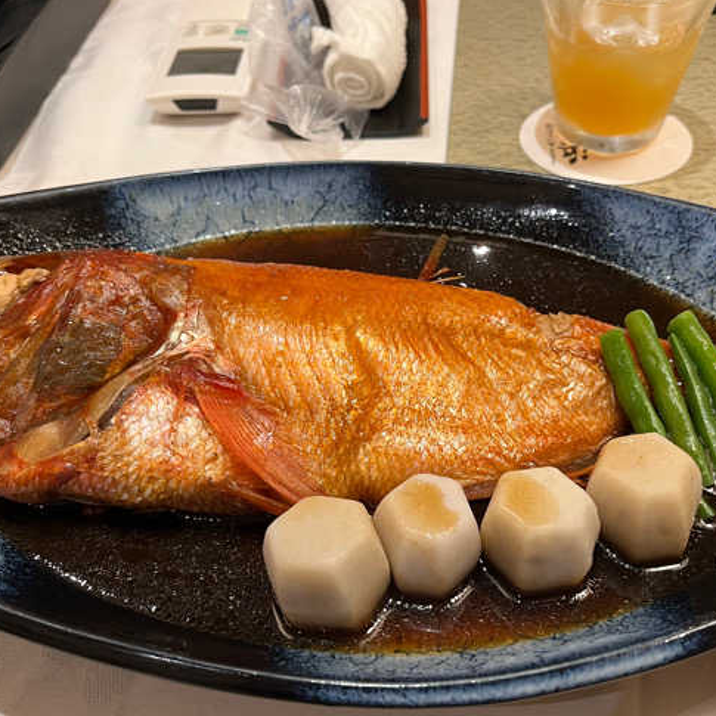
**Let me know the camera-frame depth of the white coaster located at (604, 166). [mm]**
618 millimeters

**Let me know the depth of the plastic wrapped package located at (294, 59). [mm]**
660 millimeters

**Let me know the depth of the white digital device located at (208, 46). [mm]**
674 millimeters

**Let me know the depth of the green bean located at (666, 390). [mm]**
449 millimeters

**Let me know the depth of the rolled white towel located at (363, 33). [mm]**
635 millimeters

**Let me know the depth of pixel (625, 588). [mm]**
419 millimeters

